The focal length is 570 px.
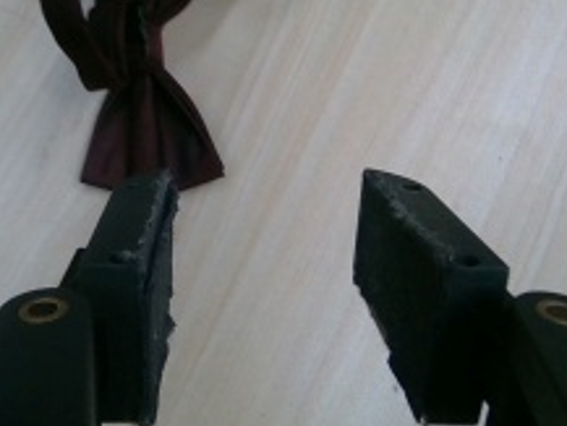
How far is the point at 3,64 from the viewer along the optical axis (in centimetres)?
22.9

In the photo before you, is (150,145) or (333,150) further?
(333,150)

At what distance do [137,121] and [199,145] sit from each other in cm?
2.7

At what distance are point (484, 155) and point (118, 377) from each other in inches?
8.31

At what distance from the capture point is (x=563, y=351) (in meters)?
0.067

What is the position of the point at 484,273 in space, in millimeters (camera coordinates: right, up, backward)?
(25, -7, -75)

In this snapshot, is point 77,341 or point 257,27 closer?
point 77,341

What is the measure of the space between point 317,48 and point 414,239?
179 mm

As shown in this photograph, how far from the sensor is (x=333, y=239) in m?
0.240

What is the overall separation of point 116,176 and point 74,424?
184mm

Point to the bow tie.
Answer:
(145, 124)

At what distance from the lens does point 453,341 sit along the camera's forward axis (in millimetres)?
78

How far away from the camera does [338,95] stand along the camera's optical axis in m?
0.246

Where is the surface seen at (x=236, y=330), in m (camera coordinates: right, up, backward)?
(-0.020, -0.047, -0.232)

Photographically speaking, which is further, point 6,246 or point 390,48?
point 390,48

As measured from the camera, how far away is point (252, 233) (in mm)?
236

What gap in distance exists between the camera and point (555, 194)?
254 millimetres

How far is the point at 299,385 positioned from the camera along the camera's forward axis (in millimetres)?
234
